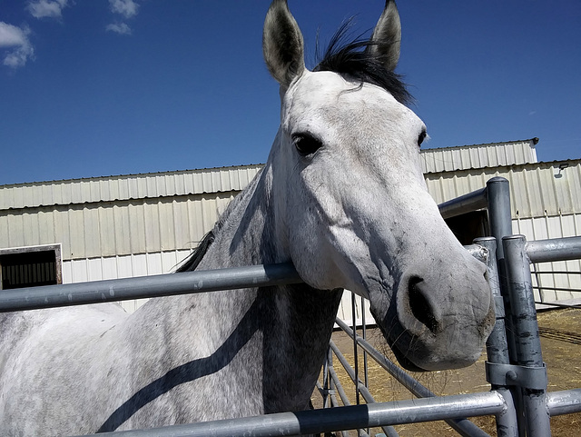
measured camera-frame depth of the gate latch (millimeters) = 808
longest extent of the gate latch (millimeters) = 105
